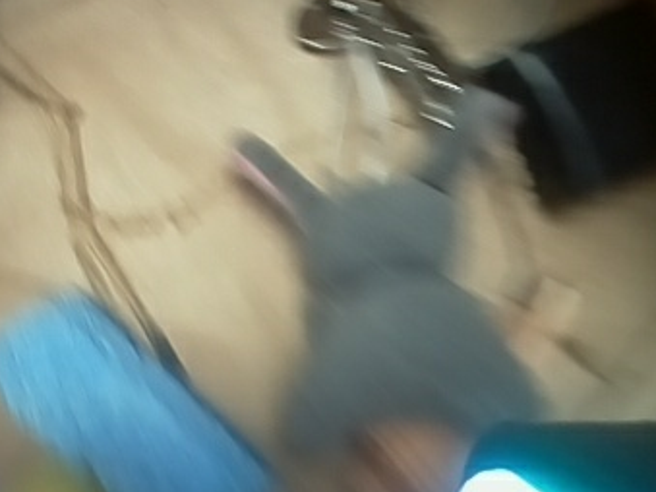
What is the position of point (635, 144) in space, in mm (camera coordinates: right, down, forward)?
(75, -25, 169)

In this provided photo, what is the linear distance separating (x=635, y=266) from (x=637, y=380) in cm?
3.1

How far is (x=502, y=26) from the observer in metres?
0.19

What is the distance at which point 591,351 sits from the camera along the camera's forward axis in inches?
7.16

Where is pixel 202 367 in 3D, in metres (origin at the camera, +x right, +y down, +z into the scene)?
(-0.032, 0.032, 0.164)

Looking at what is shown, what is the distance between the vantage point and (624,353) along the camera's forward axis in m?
0.18

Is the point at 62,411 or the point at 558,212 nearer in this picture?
the point at 62,411

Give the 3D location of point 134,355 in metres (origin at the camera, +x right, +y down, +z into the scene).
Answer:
(-0.044, 0.025, 0.143)

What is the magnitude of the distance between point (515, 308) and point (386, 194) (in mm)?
51

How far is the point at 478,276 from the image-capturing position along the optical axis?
178 millimetres

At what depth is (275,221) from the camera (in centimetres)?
17.2

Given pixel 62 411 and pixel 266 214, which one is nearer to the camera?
pixel 62 411

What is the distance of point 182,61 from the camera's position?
0.17m

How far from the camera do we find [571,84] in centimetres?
16.6

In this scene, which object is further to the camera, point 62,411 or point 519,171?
point 519,171

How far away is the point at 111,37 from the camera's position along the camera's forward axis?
168 millimetres

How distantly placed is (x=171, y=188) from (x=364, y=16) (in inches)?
2.77

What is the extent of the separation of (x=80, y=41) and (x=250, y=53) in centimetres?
4.7

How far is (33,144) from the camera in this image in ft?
0.53

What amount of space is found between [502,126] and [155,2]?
3.93 inches

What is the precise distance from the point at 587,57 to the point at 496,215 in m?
0.04
